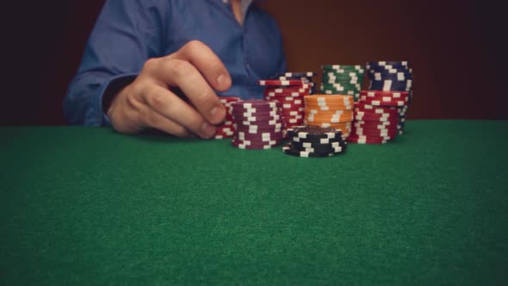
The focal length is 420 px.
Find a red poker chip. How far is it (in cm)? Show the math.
Pixel: (386, 94)
Opposite edges: (360, 92), (409, 96)
Span in pixels = sqrt((409 - 360)^2 + (96 - 92)^2) = 49 px
Real span: about 3.9 cm
Depth = focal length * real span / span in pixels = 420 * 3.9 / 49 = 33.4 cm
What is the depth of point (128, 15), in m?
0.412
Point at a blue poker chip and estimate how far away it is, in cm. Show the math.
Pixel: (388, 63)
Opposite edges: (367, 65), (410, 64)
Span in pixels = sqrt((410 - 367)^2 + (65 - 64)^2) = 43 px
Real span: about 3.9 cm
Depth = focal length * real span / span in pixels = 420 * 3.9 / 43 = 38.1 cm
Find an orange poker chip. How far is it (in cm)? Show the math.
Pixel: (329, 98)
Opposite edges: (304, 98), (353, 100)
Span in pixels = sqrt((353 - 304)^2 + (100 - 98)^2) = 49 px
Real span: about 3.9 cm
Depth = focal length * real span / span in pixels = 420 * 3.9 / 49 = 33.4 cm
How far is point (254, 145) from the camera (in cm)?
30.9
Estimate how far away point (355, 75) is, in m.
0.414
